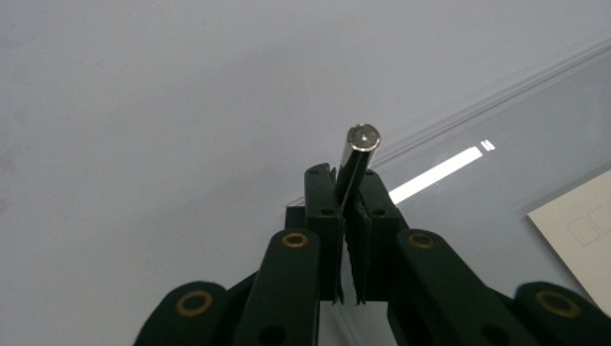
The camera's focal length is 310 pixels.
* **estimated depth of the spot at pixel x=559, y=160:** 133 millimeters
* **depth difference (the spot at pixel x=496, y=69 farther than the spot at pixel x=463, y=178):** 22 millimeters
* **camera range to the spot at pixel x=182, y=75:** 151 millimeters
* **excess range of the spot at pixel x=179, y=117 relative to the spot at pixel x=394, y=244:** 67 millimeters
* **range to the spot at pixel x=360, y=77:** 150 millimeters
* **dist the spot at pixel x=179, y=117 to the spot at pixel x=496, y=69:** 153 millimeters
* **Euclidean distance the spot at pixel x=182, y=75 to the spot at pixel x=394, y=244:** 128 millimeters
